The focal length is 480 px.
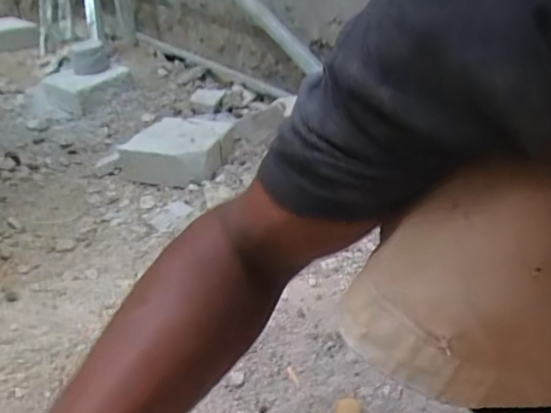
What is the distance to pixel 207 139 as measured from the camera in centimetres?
96.4

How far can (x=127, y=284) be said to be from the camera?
730 millimetres

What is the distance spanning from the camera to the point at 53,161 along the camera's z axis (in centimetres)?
102.8

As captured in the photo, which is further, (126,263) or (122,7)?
(122,7)

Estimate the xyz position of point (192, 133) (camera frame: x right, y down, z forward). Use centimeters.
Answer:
(-16.9, -15.0, 99.0)

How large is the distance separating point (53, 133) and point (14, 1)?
93.7 centimetres

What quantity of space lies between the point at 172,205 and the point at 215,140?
174 mm

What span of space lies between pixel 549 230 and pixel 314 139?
0.106m

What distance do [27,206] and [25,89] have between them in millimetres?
616

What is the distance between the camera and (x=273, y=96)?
128.2 centimetres

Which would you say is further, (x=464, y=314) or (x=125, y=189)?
(x=125, y=189)

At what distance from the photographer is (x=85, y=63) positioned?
1355 mm

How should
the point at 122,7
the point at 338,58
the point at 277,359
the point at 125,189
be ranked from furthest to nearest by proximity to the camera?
the point at 122,7
the point at 125,189
the point at 277,359
the point at 338,58

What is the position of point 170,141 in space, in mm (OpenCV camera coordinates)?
(-208, -130, 962)

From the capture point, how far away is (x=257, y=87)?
1290 millimetres

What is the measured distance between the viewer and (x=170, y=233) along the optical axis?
81.7 centimetres

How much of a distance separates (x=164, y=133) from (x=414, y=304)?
2.832 ft

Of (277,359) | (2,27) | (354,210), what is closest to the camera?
(354,210)

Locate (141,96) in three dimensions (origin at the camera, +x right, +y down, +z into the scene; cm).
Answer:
(-36.3, -29.9, 131.1)

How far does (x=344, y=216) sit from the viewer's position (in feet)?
0.757

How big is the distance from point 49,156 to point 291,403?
772 millimetres

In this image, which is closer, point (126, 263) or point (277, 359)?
point (277, 359)

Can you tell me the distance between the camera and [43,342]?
2.037ft
